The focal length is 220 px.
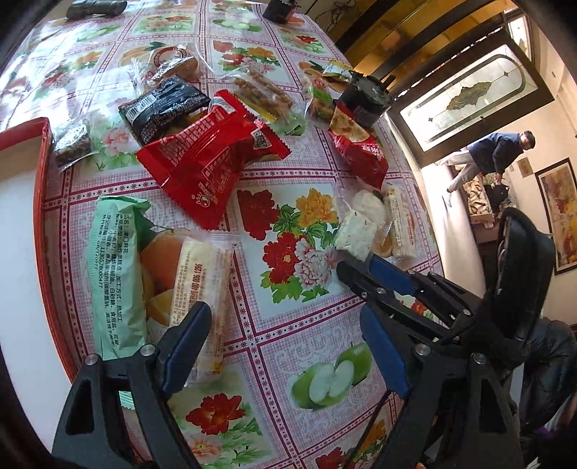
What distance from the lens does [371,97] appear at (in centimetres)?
19.8

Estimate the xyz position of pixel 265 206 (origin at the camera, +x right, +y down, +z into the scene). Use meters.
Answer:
(-0.015, -0.029, 0.169)

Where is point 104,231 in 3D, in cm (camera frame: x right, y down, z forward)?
(-9.8, -0.7, 9.1)

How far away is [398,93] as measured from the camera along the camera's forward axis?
1.712 metres

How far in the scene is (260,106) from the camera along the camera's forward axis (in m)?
0.177

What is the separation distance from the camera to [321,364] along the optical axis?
0.520ft

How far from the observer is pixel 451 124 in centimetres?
146.2

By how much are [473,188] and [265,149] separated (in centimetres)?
359.5

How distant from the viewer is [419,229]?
0.252 m

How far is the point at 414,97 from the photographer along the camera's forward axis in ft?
5.358

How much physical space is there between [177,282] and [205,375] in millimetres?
57

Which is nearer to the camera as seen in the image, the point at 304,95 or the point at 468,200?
the point at 304,95

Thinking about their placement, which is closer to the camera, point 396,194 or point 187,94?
point 187,94

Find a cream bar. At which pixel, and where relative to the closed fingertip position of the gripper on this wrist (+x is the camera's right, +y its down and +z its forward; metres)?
(201,288), offset (-0.048, -0.010, -0.012)

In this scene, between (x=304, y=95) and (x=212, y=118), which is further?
(x=304, y=95)

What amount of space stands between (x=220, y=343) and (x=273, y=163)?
0.477 feet

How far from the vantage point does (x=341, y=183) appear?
213 mm

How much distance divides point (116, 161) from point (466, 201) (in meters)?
3.745
